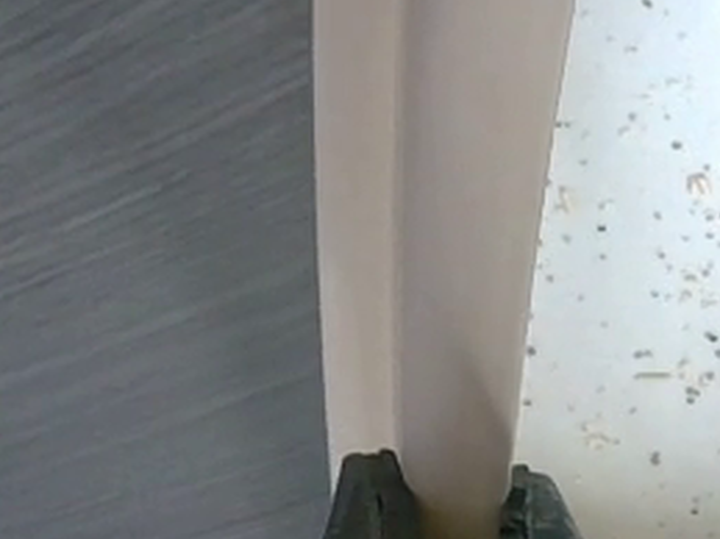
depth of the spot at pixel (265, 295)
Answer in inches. 12.2 inches.
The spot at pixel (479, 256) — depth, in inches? 5.0 inches.
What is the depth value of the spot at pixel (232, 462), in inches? 13.5 inches.
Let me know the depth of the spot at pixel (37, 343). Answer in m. 0.334 meters.
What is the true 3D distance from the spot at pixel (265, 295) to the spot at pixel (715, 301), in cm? 12.3 centimeters.
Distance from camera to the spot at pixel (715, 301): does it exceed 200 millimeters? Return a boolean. True
